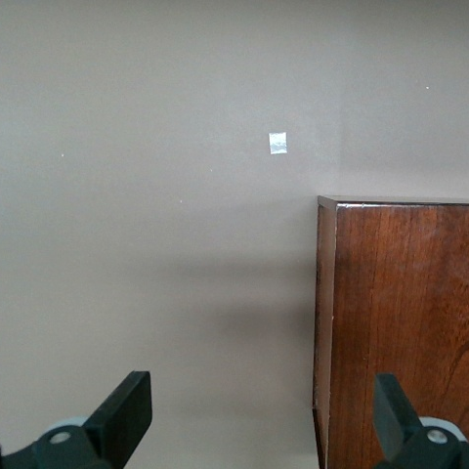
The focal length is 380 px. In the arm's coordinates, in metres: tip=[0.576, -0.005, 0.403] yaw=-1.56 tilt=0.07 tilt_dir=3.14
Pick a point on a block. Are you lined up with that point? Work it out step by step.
Block: at (460, 298)
Where the gripper would land: (279, 237)
Offset right in the picture ≈ 0.180 m
Offset up in the picture ≈ -0.033 m
Picture right, in the arm's axes = (cos(yaw), sin(yaw)) = (cos(-1.56), sin(-1.56)) = (0.011, -1.000)
Picture up, in the arm's axes = (-sin(yaw), cos(yaw)) = (1.000, 0.011)
Move = offset right · picture right + offset up · picture up = 0.180 · (0.011, -1.000) + (-0.033) · (1.000, 0.011) = (-0.031, -0.180) m
New position = tip + move = (0.576, -0.005) + (-0.031, -0.180) = (0.545, -0.185) m
Length of the move = √((-0.031)² + (-0.180)²) = 0.183 m
Lined up (within 0.02 m)? 0.183 ≥ 0.02, so no
